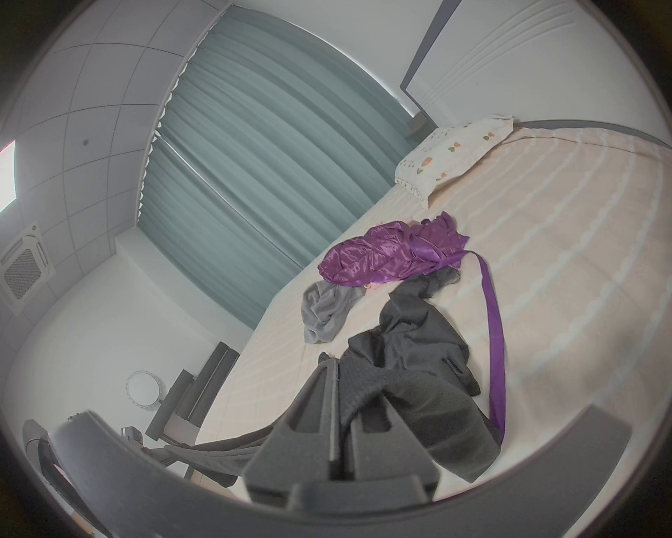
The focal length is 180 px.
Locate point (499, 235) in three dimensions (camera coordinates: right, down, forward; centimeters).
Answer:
(29.3, -6.1, 25.2)

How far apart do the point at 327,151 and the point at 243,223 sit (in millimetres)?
1122

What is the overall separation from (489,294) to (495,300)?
1.5cm

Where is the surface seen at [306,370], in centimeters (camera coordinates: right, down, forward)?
(-7.9, 27.2, 44.8)

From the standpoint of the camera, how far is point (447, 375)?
165 mm

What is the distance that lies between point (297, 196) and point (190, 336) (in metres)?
2.499

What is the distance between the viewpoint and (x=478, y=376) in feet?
0.520

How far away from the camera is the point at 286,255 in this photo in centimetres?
191.4

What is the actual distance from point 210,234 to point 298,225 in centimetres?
115.6

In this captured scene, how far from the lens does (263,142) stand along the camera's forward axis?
1325 millimetres

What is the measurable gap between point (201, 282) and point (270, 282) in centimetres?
126.5

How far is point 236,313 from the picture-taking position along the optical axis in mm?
2628

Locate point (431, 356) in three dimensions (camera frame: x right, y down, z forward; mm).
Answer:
(121, 109, 200)

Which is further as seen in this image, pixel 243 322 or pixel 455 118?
pixel 243 322

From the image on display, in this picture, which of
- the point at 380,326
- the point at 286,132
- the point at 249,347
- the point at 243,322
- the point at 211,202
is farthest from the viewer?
the point at 243,322

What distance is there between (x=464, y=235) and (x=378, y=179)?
1272 millimetres

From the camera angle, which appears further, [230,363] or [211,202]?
[230,363]

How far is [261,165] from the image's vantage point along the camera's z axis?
1.438 metres

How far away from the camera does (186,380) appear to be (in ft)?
5.479

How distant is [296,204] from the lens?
1.603 meters

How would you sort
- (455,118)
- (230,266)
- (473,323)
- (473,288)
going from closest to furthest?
(473,323) < (473,288) < (455,118) < (230,266)

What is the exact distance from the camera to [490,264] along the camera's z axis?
0.238 metres

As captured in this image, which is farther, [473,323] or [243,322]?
[243,322]
